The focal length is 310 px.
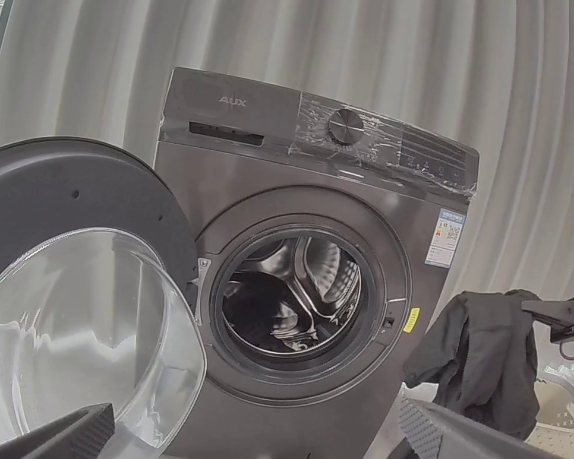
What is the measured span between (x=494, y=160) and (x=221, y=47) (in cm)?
101.4

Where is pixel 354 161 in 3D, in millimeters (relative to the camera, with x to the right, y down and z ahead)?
(113, -113, 509)

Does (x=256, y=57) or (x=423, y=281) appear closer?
(x=423, y=281)

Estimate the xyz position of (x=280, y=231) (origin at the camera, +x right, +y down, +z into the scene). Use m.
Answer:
(-0.010, 0.004, 0.524)

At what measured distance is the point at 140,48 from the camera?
2.404ft

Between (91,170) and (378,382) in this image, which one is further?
(378,382)

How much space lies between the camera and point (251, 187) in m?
0.50

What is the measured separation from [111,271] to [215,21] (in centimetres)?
79.7

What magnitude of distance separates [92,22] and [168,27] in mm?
226

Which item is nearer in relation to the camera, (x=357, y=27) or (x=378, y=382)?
(x=378, y=382)

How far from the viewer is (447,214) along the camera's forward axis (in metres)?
0.57

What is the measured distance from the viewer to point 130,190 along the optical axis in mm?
300

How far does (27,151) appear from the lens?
0.19m

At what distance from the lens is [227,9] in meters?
0.78

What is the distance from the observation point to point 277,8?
82.8 cm

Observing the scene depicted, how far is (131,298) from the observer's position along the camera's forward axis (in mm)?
333

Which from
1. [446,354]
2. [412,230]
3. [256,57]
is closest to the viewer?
[446,354]

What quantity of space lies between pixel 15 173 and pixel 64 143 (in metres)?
0.06

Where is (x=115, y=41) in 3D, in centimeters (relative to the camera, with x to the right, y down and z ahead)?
(-47.3, -55.1, 72.6)

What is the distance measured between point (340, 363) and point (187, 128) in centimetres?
53.4

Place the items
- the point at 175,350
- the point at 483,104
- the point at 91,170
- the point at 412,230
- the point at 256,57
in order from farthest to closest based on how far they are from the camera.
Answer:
1. the point at 483,104
2. the point at 256,57
3. the point at 412,230
4. the point at 175,350
5. the point at 91,170

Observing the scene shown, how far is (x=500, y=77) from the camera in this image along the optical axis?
0.99 m

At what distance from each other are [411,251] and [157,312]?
0.46 m
